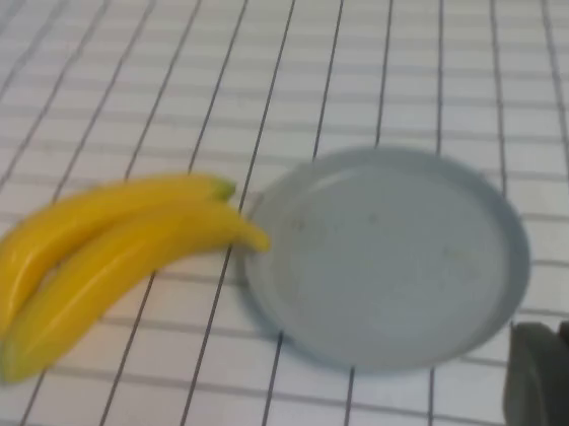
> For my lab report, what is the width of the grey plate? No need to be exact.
Around 19 cm.
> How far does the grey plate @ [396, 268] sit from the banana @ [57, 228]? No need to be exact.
Around 23 cm.
